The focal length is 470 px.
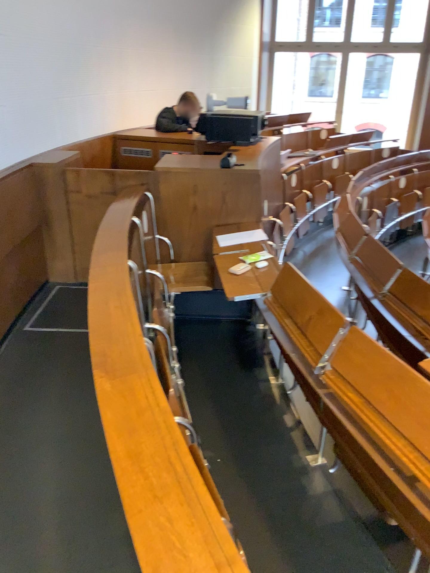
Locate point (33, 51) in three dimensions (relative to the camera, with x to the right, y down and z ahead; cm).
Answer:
(-122, -154, 319)

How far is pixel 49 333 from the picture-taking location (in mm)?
2859

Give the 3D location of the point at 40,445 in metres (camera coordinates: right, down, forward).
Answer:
(-0.74, 0.70, 2.01)

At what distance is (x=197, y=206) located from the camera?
10.8 ft

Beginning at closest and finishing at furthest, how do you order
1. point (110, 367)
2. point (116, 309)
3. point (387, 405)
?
point (110, 367) → point (387, 405) → point (116, 309)

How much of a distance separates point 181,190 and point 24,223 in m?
1.03

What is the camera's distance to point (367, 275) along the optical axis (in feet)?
10.3

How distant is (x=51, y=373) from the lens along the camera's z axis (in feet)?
8.18

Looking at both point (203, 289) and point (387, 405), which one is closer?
point (387, 405)

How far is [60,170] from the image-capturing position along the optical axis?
331 cm

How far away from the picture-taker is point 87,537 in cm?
162

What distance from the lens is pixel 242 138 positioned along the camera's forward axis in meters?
4.16

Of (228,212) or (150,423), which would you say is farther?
(228,212)

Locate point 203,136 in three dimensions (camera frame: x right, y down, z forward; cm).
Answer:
(-9, -132, 435)

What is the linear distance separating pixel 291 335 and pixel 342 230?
1857 mm

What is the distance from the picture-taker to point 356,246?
339 cm

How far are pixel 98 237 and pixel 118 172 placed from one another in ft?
4.22

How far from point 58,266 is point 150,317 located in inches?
54.9

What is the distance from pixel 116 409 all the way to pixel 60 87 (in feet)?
10.7

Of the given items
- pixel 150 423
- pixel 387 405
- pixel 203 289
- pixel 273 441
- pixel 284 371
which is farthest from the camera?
pixel 203 289

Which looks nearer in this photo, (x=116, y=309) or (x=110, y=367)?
(x=110, y=367)

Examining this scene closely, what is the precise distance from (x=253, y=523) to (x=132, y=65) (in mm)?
4490

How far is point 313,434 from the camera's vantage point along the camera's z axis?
2561 mm
